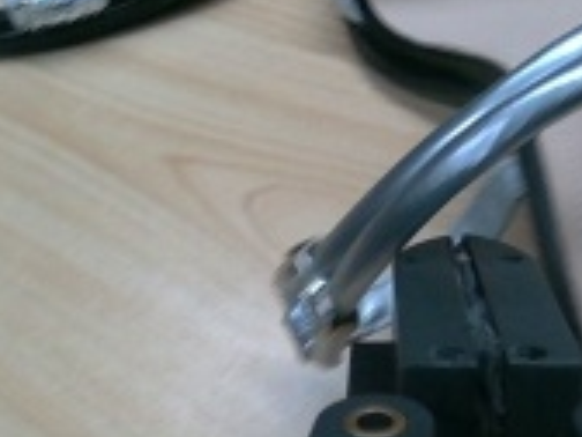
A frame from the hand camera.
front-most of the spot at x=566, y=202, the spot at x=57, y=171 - the spot at x=566, y=202
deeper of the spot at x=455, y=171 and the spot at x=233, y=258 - the spot at x=233, y=258
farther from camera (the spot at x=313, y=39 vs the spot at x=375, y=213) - the spot at x=313, y=39
